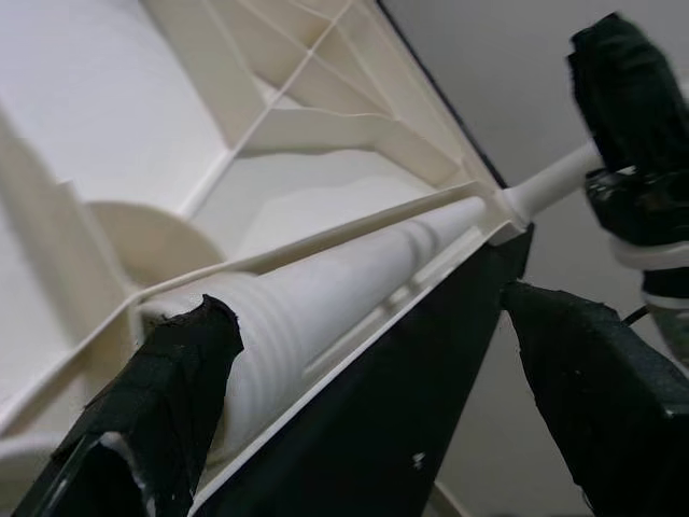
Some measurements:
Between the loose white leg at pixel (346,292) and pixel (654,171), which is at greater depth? pixel (654,171)
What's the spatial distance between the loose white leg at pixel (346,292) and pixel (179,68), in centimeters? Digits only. 15.2
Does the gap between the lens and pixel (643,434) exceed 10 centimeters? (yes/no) no
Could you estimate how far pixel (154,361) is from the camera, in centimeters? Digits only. 7.0
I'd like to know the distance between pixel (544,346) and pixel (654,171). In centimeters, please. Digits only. 15.9
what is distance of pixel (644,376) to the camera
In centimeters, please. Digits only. 6.2
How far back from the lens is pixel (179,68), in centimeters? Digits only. 22.4
